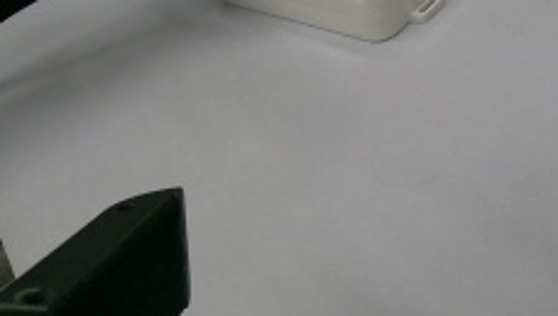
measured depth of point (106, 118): 0.352 m
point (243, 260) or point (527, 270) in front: point (527, 270)
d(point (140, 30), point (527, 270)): 0.337 m
